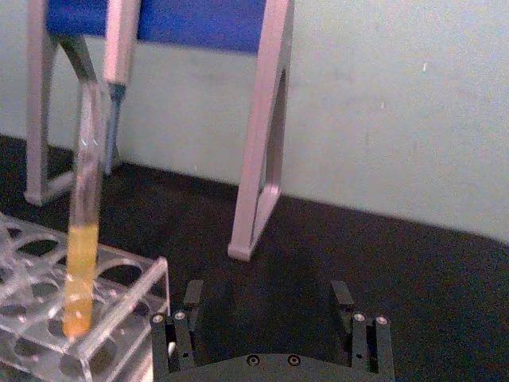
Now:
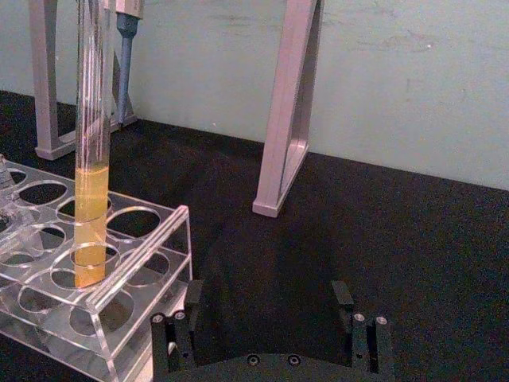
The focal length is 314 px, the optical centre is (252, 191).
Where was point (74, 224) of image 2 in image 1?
[65, 275]
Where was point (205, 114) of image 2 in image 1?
[186, 159]
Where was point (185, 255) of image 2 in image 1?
[164, 300]
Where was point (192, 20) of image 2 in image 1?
[175, 77]
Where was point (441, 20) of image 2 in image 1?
[388, 86]
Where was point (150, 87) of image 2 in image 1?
[135, 133]
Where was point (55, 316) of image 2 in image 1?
[46, 362]
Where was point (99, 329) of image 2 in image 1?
[88, 372]
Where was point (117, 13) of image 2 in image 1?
[109, 84]
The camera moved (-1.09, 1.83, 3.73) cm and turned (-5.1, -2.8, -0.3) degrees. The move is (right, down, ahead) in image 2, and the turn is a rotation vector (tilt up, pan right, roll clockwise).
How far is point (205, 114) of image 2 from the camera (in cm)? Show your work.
Same point in image 1: (186, 159)
Lens distortion: small
With the camera's turn undone = (186, 159) rotated by (5.1, 2.8, 0.3) degrees = (201, 131)
Shift in y = 131 − 114 = 17 px
Pixels from centre = 131 − 191 = -60 px
Depth = (focal length × move down − pixels from centre × move ahead) / shift = (314 × 1.83 − (-60) × 3.73) / 17 = (574.62 − (-223.8)) / 17 = 798.42 / 17 = 47.0 cm
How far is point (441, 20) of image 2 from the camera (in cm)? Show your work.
Same point in image 1: (388, 86)
Lens distortion: small
With the camera's turn undone = (388, 86) rotated by (5.1, 2.8, 0.3) degrees = (413, 52)
Shift in y = 52 − 20 = 32 px
Pixels from centre = 52 − 191 = -139 px
Depth = (focal length × move down − pixels from centre × move ahead) / shift = (314 × 1.83 − (-139) × 3.73) / 32 = (574.62 − (-518.47)) / 32 = 1093.09 / 32 = 34.2 cm
